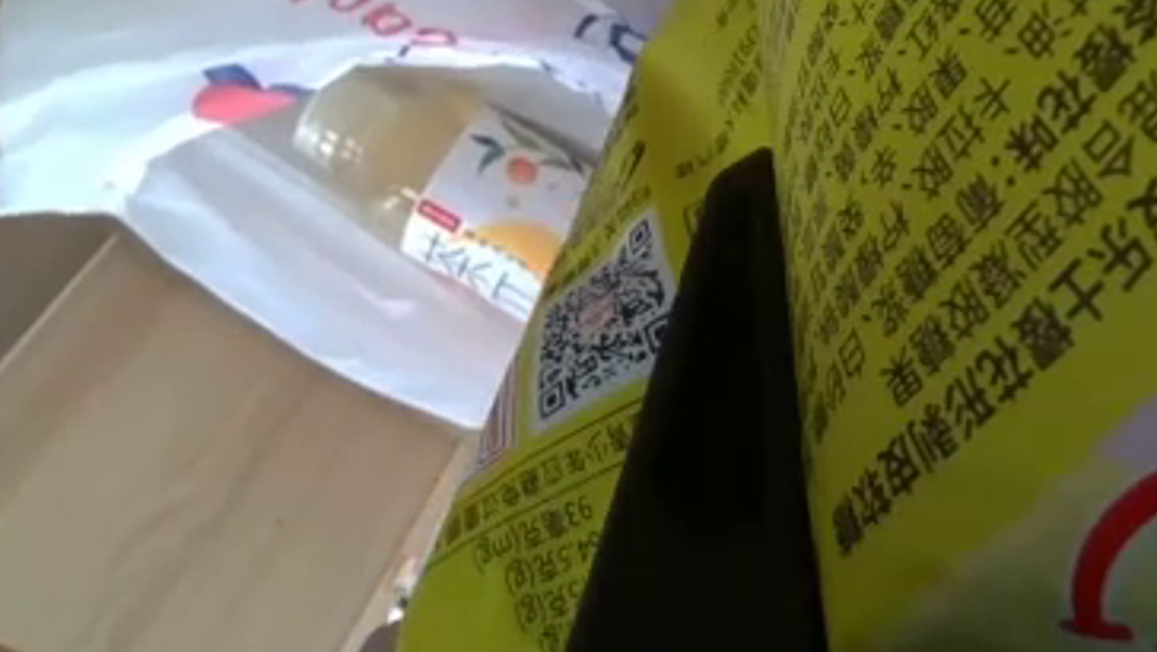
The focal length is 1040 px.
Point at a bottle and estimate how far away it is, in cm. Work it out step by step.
Pixel: (459, 179)
Edge pixels: (397, 246), (482, 97)
Size in the image = sqrt((482 - 397)^2 + (246 - 97)^2) = 172 px
Real size: about 6.7 cm
Distance from the camera = focal length * real size / size in the image = 1040 * 6.7 / 172 = 40.5 cm
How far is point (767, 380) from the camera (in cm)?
8.5
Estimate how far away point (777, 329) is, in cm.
9.0
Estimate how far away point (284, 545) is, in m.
0.707
